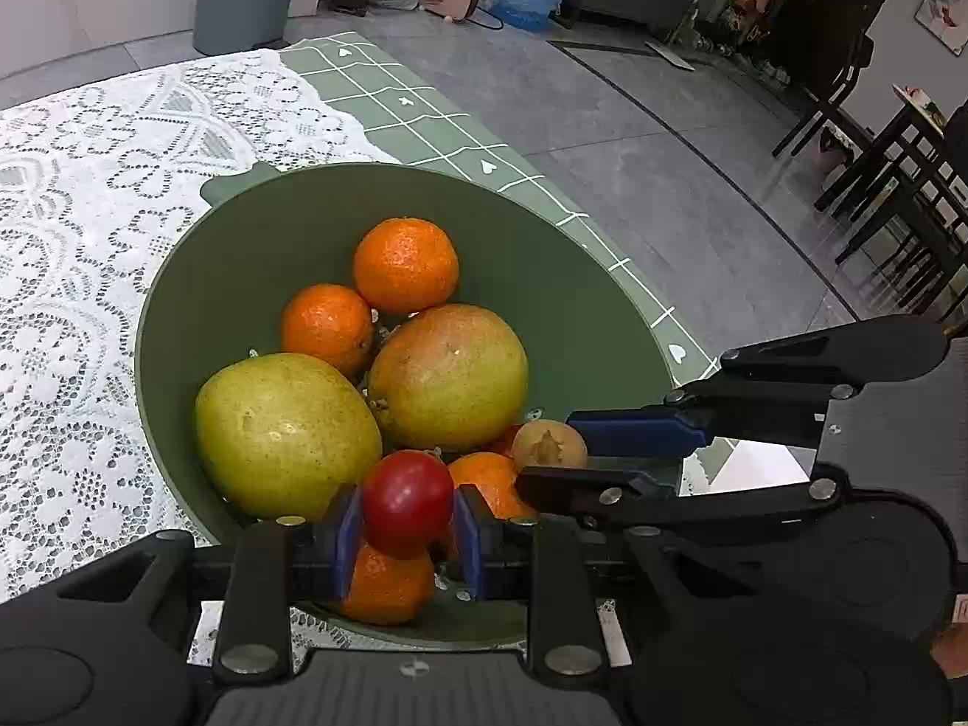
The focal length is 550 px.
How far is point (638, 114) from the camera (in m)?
1.71
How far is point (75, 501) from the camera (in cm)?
19.1
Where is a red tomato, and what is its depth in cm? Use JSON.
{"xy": [408, 489], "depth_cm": 15.0}
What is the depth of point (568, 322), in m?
0.25
